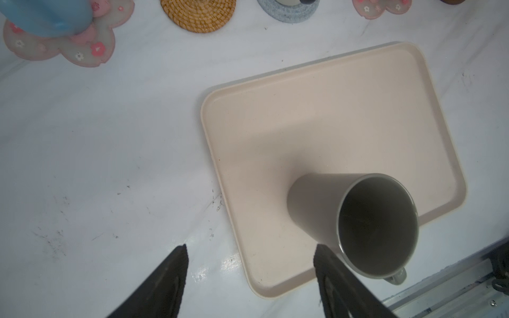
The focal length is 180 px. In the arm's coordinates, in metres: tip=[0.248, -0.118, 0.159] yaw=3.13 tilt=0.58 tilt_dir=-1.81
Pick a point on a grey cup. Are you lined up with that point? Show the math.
Grey cup: at (363, 213)
Spot straight below the gripper: (233, 207)
Offset right in the picture ≈ 0.147 m
Offset up in the picture ≈ -0.001 m
Picture right, in the arm's axes = (cos(yaw), sin(yaw)) = (cos(3.13), sin(3.13)) = (-1.000, 0.012)
Picture up, in the arm's axes = (-sin(yaw), cos(yaw)) = (-0.012, -1.000)
Move = offset right * picture right + offset up * picture up = 0.147 * (-1.000, 0.012) + (-0.001) * (-0.012, -1.000) = (-0.147, 0.003) m
New position = tip + move = (0.248, -0.118) + (-0.147, 0.003) = (0.101, -0.115) m
Distance to move = sqrt((-0.147)^2 + 0.003^2) = 0.147 m
Lined up (within 0.02 m)? 0.147 >= 0.02, so no
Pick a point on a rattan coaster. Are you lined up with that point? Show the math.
Rattan coaster: at (198, 16)
Spot straight below the gripper: (233, 207)
Offset right in the picture ≈ -0.051 m
Offset up in the picture ≈ 0.250 m
Picture right, in the arm's axes = (cos(yaw), sin(yaw)) = (cos(3.13), sin(3.13)) = (-1.000, 0.012)
Picture up, in the arm's axes = (-sin(yaw), cos(yaw)) = (-0.012, -1.000)
Move = offset right * picture right + offset up * picture up = -0.051 * (-1.000, 0.012) + 0.250 * (-0.012, -1.000) = (0.048, -0.251) m
New position = tip + move = (0.248, -0.118) + (0.048, -0.251) = (0.296, -0.369) m
Distance to move = sqrt(0.048^2 + (-0.251)^2) = 0.256 m
Lined up (within 0.02 m)? 0.256 >= 0.02, so no
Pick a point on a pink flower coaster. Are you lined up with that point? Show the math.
Pink flower coaster: at (87, 49)
Spot straight below the gripper: (233, 207)
Offset right in the picture ≈ -0.188 m
Offset up in the picture ≈ 0.192 m
Picture right, in the arm's axes = (cos(yaw), sin(yaw)) = (cos(3.13), sin(3.13)) = (-1.000, 0.012)
Picture up, in the arm's axes = (-sin(yaw), cos(yaw)) = (-0.012, -1.000)
Move = offset right * picture right + offset up * picture up = -0.188 * (-1.000, 0.012) + 0.192 * (-0.012, -1.000) = (0.186, -0.194) m
New position = tip + move = (0.248, -0.118) + (0.186, -0.194) = (0.434, -0.312) m
Distance to move = sqrt(0.186^2 + (-0.194)^2) = 0.269 m
Lined up (within 0.02 m)? 0.269 >= 0.02, so no
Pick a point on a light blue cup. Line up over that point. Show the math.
Light blue cup: at (46, 18)
Spot straight below the gripper: (233, 207)
Offset right in the picture ≈ -0.201 m
Offset up in the picture ≈ 0.197 m
Picture right, in the arm's axes = (cos(yaw), sin(yaw)) = (cos(3.13), sin(3.13)) = (-1.000, 0.012)
Picture up, in the arm's axes = (-sin(yaw), cos(yaw)) = (-0.012, -1.000)
Move = offset right * picture right + offset up * picture up = -0.201 * (-1.000, 0.012) + 0.197 * (-0.012, -1.000) = (0.199, -0.199) m
New position = tip + move = (0.248, -0.118) + (0.199, -0.199) = (0.447, -0.317) m
Distance to move = sqrt(0.199^2 + (-0.199)^2) = 0.281 m
Already lined up (within 0.02 m)? 0.281 >= 0.02, so no
